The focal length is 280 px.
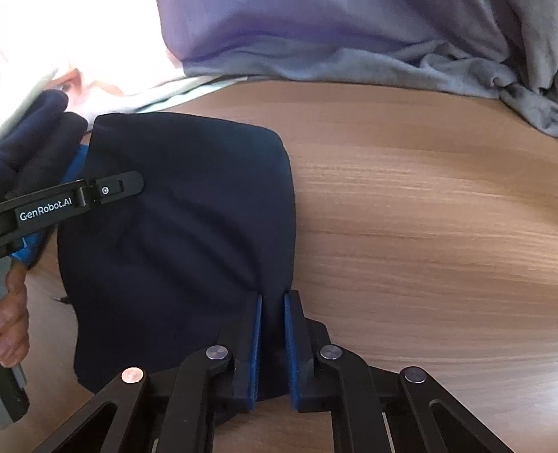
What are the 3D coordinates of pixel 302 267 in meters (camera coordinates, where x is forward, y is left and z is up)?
(0.177, -0.015, -0.026)

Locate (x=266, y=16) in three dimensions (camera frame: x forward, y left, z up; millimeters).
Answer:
(265, 13, 253)

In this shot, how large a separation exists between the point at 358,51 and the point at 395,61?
0.164 ft

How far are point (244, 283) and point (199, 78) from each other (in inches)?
14.06

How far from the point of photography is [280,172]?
184mm

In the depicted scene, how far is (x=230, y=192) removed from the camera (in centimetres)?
16.3

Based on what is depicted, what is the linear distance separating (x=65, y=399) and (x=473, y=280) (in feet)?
0.980

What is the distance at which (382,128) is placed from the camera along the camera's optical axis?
0.253 meters

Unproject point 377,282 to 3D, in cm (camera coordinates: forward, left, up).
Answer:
(16.1, -6.0, -3.5)

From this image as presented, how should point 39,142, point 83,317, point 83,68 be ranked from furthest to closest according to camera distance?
point 83,68
point 39,142
point 83,317

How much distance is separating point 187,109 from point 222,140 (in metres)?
0.223

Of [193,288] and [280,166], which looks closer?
[193,288]

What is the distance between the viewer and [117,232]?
0.488 ft

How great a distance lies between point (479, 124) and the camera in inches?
9.34

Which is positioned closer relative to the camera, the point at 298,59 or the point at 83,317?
the point at 83,317

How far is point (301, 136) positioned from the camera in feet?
0.863

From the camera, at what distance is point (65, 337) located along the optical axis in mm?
160

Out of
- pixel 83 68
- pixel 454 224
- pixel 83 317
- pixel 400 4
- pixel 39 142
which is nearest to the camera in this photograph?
pixel 83 317

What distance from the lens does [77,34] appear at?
267 millimetres

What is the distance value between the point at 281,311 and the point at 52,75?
1.266 ft

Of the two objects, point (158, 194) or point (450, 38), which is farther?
point (450, 38)

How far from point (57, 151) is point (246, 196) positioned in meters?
0.260

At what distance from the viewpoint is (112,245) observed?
147 millimetres
